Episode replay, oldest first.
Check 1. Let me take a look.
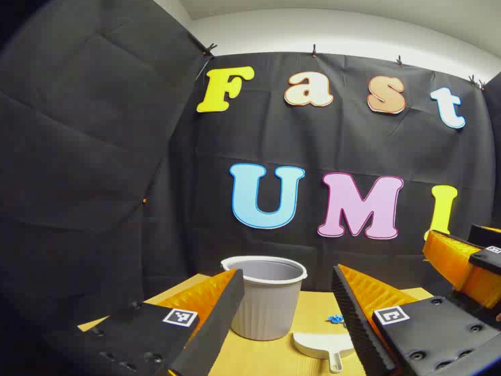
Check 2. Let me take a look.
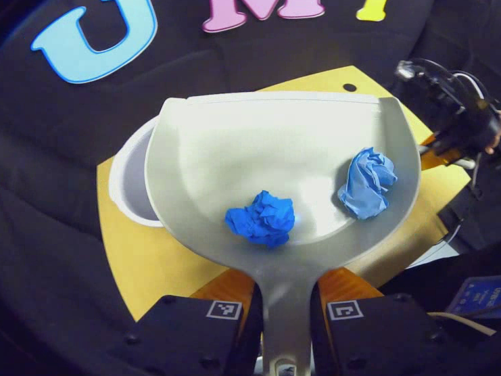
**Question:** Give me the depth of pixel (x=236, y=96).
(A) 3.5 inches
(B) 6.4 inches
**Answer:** B

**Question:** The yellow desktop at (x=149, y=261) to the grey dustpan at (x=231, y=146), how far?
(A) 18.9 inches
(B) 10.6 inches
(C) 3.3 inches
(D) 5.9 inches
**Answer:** A

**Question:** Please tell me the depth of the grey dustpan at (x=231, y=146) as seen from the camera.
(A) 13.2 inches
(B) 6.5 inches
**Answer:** B

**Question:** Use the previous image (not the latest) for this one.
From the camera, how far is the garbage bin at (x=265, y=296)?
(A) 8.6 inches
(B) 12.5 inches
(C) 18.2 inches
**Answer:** C

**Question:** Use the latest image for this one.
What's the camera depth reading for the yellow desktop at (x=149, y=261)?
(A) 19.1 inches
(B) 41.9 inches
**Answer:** A

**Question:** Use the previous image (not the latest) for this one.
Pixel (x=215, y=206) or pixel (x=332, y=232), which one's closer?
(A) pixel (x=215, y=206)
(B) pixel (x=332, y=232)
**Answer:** B

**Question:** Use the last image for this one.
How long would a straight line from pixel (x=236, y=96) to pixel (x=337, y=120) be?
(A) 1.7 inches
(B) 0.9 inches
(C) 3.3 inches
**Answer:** C

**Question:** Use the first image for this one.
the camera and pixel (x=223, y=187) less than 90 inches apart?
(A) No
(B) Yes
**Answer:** B

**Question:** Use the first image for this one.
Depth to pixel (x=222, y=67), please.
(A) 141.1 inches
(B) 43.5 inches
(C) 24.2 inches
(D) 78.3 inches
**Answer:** B

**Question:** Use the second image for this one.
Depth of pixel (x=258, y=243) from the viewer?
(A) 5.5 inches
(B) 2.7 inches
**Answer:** A

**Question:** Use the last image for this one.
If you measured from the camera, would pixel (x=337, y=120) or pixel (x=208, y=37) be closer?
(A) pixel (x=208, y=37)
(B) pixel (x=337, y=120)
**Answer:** B

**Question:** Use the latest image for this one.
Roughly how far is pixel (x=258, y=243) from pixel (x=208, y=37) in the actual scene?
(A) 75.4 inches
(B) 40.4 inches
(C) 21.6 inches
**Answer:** C

